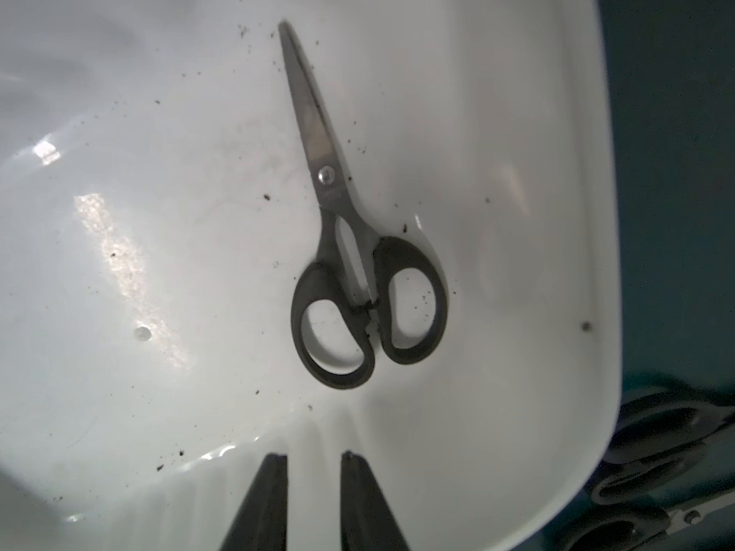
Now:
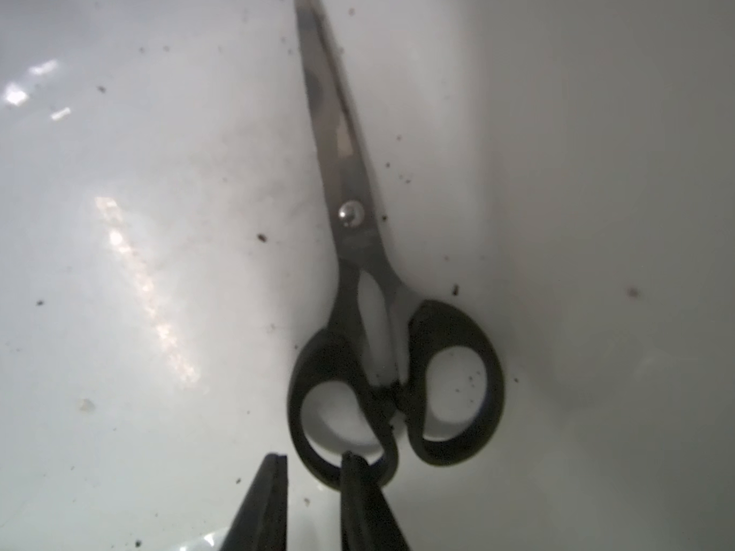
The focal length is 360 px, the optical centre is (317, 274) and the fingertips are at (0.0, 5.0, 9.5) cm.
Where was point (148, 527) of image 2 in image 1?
[189, 437]
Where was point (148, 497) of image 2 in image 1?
[189, 410]
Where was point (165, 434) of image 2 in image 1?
[201, 356]
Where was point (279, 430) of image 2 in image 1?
[287, 345]
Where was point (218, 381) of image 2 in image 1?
[239, 309]
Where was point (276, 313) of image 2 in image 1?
[279, 252]
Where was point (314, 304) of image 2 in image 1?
[306, 244]
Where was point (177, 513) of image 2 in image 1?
[211, 424]
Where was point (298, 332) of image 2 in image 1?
[296, 266]
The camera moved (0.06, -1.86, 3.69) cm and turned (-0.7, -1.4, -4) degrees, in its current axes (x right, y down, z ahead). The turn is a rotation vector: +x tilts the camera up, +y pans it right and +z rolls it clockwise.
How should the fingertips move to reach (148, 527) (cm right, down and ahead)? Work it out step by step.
Same point in image 1: (189, 437)
Lens distortion: small
Without the rotation = (189, 437) rotated by (0.7, 1.4, 4) degrees = (189, 421)
Parallax in y = 421 − 527 = -106 px
Pixels from centre = 421 − 274 = 147 px
Depth = (focal length × move down − pixels from centre × move ahead) / parallax = (360 × (-1.86) − 147 × 3.69) / (-106) = (-669.6 − 542.43) / (-106) = -1212.03 / (-106) = 11.4 cm
Right of the camera ≈ -5.4 cm
Down from the camera ≈ 7.5 cm
Offset = (right, down, depth) − fingertips = (-5.4, 7.5, 11.4) − (0.0, 5.0, 9.5) = (-5.4, 2.5, 1.9) cm
Between the fingers? no
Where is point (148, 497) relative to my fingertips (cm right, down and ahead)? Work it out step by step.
Same point in image 1: (189, 410)
Lens distortion: small
Without the rotation = (189, 410) rotated by (0.7, 1.4, 4) degrees = (190, 395)
Parallax in y = 395 − 497 = -102 px
Pixels from centre = 395 − 274 = 121 px
Depth = (focal length × move down − pixels from centre × move ahead) / parallax = (360 × (-1.86) − 121 × 3.69) / (-102) = (-669.6 − 446.49) / (-102) = -1116.09 / (-102) = 10.9 cm
Right of the camera ≈ -5.2 cm
Down from the camera ≈ 6.3 cm
Offset = (right, down, depth) − fingertips = (-5.2, 6.3, 10.9) − (0.0, 5.0, 9.5) = (-5.2, 1.3, 1.4) cm
Between the fingers? no
